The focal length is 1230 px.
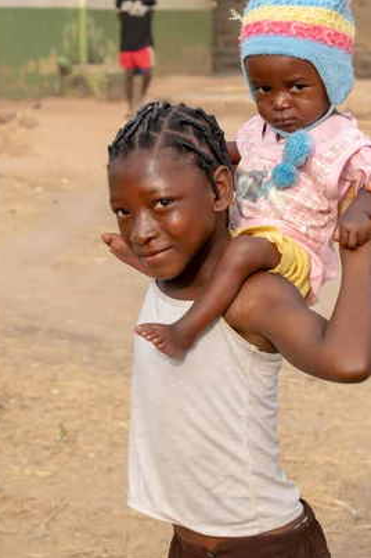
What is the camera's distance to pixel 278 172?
2.10 meters

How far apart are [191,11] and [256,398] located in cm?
1604

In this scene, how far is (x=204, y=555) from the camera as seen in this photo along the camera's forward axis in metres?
2.07

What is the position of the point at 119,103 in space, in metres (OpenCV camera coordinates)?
(-0.78, -2.09, 14.63)

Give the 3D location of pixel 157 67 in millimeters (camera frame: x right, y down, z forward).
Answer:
(-387, -2892, 16764)

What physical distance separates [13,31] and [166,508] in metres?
12.3

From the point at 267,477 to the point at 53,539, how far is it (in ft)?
6.67

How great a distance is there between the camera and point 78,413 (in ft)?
16.4

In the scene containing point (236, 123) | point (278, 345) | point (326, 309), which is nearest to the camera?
point (278, 345)

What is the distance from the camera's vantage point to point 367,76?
61.5 ft

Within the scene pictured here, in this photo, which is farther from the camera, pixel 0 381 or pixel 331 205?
pixel 0 381

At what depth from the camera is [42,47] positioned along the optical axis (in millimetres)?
14422

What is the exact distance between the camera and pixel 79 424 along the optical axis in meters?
4.88

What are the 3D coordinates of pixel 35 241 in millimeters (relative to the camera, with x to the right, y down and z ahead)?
(-988, -246, 8091)

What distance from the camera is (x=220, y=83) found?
16.2 meters

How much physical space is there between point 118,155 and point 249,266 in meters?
0.28

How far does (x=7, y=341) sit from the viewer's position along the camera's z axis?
5961 millimetres

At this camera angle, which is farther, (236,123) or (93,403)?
(236,123)

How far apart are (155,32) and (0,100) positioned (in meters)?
3.62

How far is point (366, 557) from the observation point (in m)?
3.84

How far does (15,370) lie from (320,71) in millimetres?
3610

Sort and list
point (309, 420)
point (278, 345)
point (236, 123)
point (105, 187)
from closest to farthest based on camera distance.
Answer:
1. point (278, 345)
2. point (309, 420)
3. point (105, 187)
4. point (236, 123)

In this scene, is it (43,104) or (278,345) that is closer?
(278,345)
